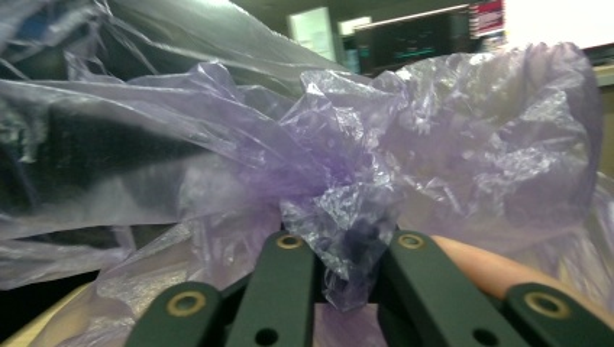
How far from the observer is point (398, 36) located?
65.50 inches

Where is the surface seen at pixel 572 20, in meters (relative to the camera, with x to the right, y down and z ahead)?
(1.210, -0.693, 1.423)

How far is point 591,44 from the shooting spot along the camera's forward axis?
1.408m

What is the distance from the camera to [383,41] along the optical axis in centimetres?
167.4

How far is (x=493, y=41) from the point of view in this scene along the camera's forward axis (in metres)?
1.607

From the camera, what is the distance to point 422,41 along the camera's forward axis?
1666 millimetres

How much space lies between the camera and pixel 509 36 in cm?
156.2

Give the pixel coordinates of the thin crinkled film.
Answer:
(348, 239)

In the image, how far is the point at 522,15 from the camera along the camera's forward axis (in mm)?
1517

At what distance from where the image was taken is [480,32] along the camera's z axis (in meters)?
1.632
